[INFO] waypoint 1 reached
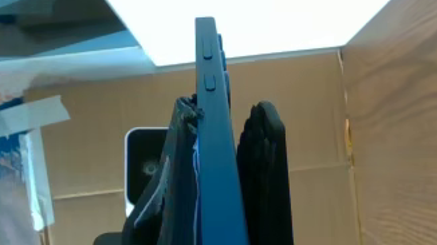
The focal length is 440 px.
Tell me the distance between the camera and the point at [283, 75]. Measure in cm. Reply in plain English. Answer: From the lens, the point at [283, 75] is about 83.1 cm away.
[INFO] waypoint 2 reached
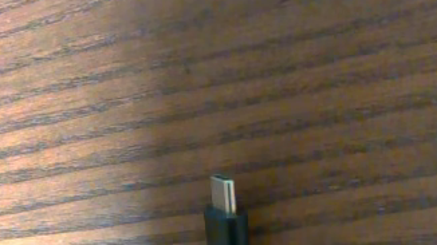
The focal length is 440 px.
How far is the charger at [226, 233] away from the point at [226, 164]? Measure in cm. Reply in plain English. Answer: The estimated distance from the point at [226, 164] to the charger at [226, 233] is 1.5 cm.
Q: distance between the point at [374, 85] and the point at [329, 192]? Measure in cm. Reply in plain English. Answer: From the point at [374, 85] to the point at [329, 192] it is 2.4 cm.
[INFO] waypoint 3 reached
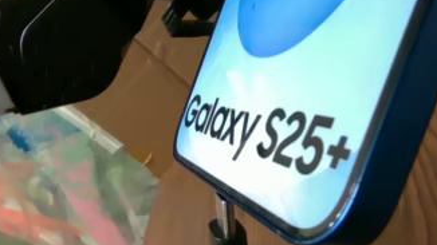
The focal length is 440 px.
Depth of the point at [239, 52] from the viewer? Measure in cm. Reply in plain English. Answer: Measured from the camera, the point at [239, 52] is 9.8 cm away.
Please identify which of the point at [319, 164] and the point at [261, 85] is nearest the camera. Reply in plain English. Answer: Depth-wise, of the point at [319, 164] and the point at [261, 85], the nearer is the point at [319, 164].
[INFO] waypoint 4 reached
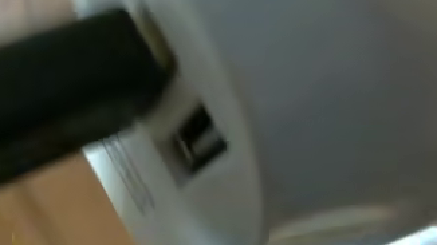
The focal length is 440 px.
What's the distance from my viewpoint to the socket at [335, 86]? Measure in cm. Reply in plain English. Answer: The socket at [335, 86] appears at a camera distance of 3.1 cm.
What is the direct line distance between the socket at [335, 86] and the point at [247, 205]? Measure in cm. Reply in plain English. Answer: The direct distance between the socket at [335, 86] and the point at [247, 205] works out to 1.4 cm.
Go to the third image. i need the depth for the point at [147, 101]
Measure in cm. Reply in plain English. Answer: Seen from the camera, the point at [147, 101] lies at a depth of 86.0 cm.
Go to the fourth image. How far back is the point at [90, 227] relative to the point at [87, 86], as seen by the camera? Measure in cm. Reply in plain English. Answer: Depth-wise, the point at [90, 227] exceeds the point at [87, 86] by 33.8 cm.
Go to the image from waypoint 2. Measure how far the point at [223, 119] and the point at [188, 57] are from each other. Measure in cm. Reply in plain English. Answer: The segment joining the point at [223, 119] and the point at [188, 57] has a length of 1.5 cm.
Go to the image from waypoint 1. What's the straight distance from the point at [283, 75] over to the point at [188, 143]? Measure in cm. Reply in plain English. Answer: The distance separating the point at [283, 75] and the point at [188, 143] is roughly 74.1 cm.
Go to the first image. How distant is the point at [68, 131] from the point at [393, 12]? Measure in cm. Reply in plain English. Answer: The Euclidean distance from the point at [393, 12] to the point at [68, 131] measures 58.9 cm.
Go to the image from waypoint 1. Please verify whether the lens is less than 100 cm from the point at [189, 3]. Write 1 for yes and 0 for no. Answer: 1
